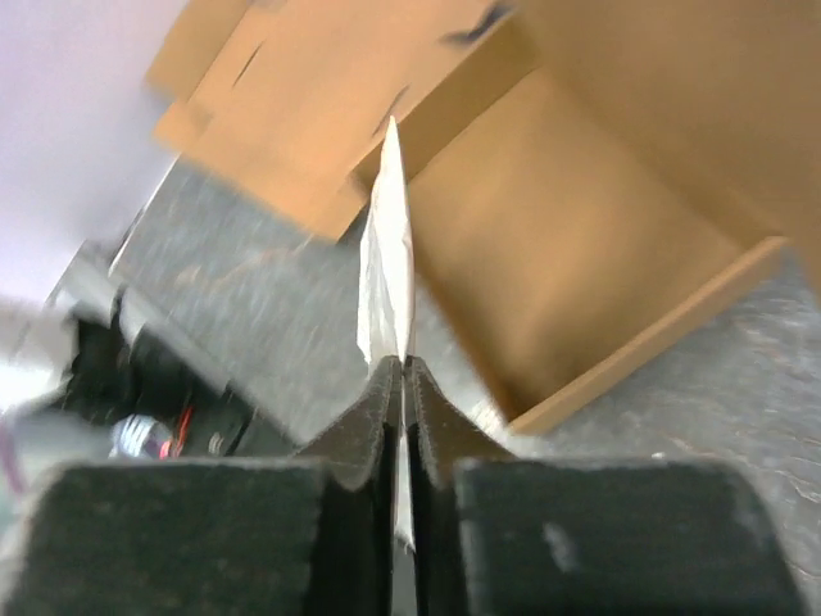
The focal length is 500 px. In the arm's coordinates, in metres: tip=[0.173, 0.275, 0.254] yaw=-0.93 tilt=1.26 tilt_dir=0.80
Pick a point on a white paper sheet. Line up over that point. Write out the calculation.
White paper sheet: at (388, 258)
Where the gripper would land: (539, 428)
Offset right in the picture ~ -0.003 m
Offset up in the picture ~ 0.036 m
Picture right, in the arm's axes = (cos(yaw), sin(yaw)) = (cos(-0.93), sin(-0.93)) = (0.598, -0.802)
Picture up, in the arm's axes = (-sin(yaw), cos(yaw)) = (0.802, 0.598)
Move = offset right * picture right + offset up * picture up = -0.003 * (0.598, -0.802) + 0.036 * (0.802, 0.598) = (0.027, 0.024) m
New position = tip + move = (0.173, 0.275) + (0.027, 0.024) = (0.200, 0.299) m
Distance to move = sqrt(0.027**2 + 0.024**2) = 0.036 m
Lined up to begin with (within 0.02 m)? 0.036 >= 0.02, so no
